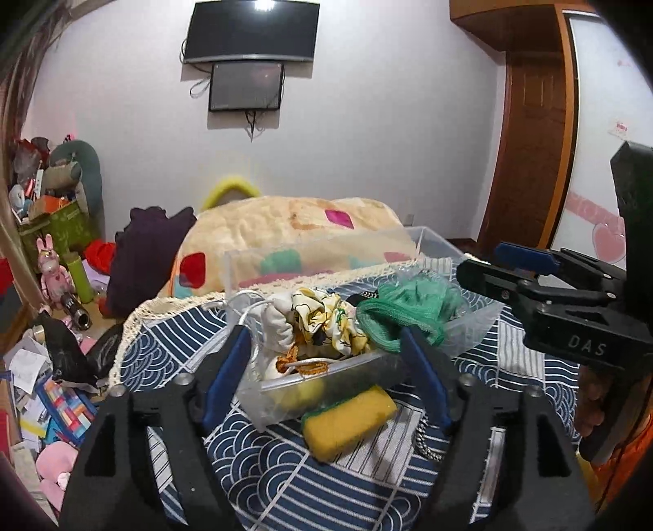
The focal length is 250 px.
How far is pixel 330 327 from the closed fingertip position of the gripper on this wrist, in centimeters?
2.3

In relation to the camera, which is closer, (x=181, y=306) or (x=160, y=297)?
(x=181, y=306)

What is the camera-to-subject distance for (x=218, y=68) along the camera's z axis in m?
0.933

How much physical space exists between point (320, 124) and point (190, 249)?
115.6 cm

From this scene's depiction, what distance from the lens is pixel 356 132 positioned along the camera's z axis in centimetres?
143.4

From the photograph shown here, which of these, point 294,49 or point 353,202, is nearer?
point 353,202

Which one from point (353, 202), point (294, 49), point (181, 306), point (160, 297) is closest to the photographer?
point (181, 306)

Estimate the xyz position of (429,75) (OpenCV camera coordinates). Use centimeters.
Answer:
(74.2, -136.6, 132.1)

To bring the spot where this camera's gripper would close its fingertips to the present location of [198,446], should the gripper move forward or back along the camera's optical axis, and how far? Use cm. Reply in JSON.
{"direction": "back", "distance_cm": 8.5}

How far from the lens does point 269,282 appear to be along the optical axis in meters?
0.283

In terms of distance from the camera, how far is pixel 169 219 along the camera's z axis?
0.667m

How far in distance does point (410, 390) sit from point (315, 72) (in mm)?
1574

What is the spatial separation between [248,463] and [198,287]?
0.459 metres

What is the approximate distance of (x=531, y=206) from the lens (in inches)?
59.36

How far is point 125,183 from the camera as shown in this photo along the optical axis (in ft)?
3.613

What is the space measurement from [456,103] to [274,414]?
86.33 inches

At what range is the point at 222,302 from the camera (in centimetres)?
29.4

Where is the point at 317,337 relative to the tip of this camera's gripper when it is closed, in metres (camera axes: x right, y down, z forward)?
(-0.006, 0.012, 0.028)

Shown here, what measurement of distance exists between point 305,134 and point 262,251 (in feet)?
4.370

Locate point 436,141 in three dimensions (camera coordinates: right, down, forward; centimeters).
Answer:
(83.3, -93.7, 161.7)

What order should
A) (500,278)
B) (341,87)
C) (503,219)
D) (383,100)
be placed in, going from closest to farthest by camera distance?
1. (500,278)
2. (341,87)
3. (383,100)
4. (503,219)

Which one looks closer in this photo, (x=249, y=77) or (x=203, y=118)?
(x=249, y=77)

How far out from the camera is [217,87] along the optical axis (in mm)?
991

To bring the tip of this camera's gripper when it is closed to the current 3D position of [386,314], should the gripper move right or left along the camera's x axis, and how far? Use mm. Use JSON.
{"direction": "right", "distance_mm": 38}

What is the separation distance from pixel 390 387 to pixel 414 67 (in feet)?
6.258

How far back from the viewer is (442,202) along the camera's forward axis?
1930mm

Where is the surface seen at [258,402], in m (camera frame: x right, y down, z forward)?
(-0.043, 0.086, 0.136)
